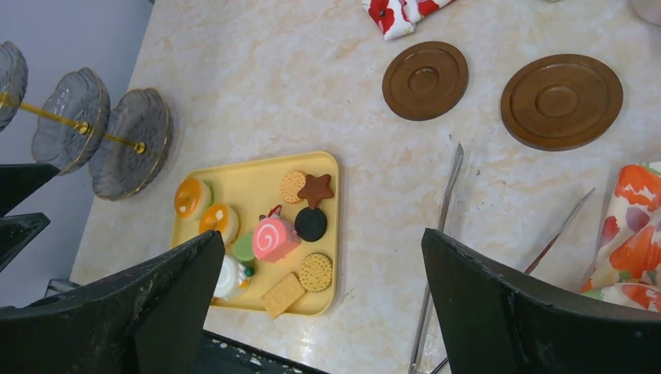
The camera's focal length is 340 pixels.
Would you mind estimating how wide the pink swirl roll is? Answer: 6.3 cm
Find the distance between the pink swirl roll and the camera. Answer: 44.2 cm
